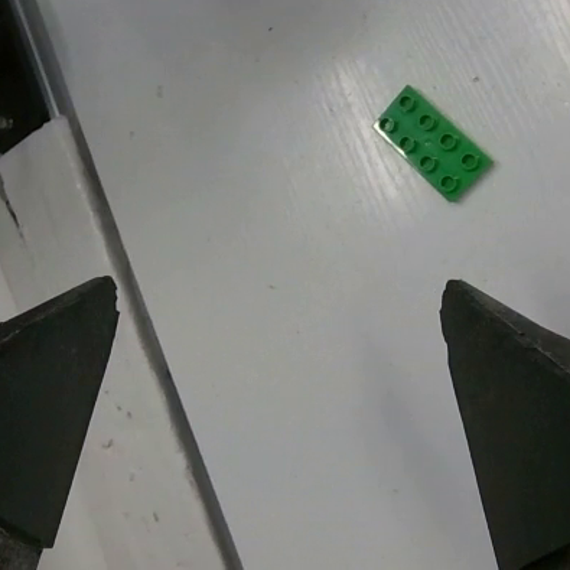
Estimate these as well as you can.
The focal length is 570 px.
the green lego at x=419, y=130 len: 2.5 inches
the green lego at x=419, y=130 measured width: 1.2 inches
the green lego at x=419, y=130 z distance from camera: 12.4 inches
